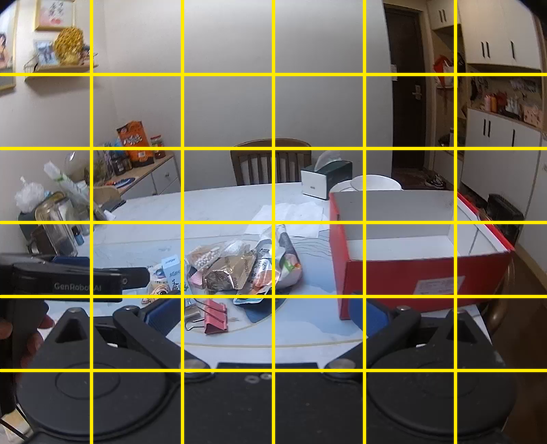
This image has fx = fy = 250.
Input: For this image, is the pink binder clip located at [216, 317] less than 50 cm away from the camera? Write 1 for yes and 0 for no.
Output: 1
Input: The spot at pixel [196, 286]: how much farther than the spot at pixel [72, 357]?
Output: 38.2 cm
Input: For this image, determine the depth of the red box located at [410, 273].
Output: 27.7 cm
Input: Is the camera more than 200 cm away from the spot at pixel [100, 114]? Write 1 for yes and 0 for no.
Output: 0
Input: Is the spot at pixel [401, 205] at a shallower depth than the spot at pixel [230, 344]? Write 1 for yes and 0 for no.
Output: 0
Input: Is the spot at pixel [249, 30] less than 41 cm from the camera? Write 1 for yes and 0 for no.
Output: 0
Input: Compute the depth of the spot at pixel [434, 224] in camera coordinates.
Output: 45.5 cm
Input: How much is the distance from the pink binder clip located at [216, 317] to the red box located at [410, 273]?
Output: 27.2 cm
